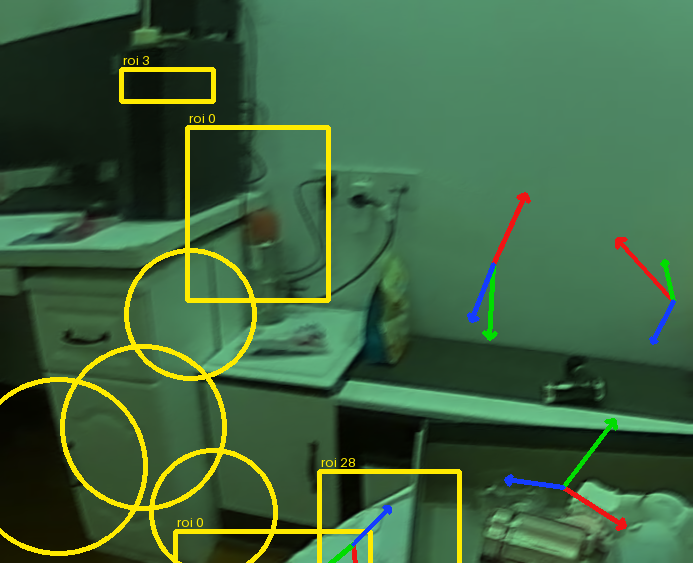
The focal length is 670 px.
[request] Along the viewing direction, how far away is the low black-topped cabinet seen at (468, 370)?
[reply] 140 centimeters.
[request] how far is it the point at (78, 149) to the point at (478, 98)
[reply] 96 centimeters.
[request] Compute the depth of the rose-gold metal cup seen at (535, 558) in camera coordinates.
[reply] 31 centimeters.
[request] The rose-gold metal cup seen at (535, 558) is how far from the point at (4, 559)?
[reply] 152 centimeters.
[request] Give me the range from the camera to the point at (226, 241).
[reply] 145 centimeters.
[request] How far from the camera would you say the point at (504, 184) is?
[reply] 145 centimeters.
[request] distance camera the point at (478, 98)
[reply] 142 centimeters.
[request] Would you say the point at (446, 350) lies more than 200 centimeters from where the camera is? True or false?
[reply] False.
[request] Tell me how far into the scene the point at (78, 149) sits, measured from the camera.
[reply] 156 centimeters.
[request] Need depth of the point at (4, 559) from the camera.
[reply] 138 centimeters.
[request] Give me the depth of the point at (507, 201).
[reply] 145 centimeters.
